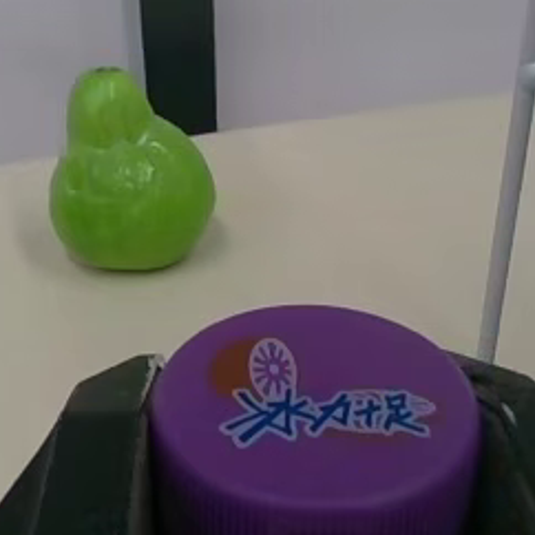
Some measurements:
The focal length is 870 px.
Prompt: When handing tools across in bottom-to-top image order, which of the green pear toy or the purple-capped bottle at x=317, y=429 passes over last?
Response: the green pear toy

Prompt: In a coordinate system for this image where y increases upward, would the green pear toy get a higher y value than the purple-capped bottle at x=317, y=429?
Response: yes

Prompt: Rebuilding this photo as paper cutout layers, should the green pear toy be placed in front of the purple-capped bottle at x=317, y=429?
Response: no

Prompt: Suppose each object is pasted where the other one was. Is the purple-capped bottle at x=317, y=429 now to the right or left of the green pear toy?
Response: left

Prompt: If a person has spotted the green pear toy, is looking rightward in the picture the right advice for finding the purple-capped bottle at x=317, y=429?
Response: yes

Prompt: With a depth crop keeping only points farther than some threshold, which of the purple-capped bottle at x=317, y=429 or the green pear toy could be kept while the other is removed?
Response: the green pear toy

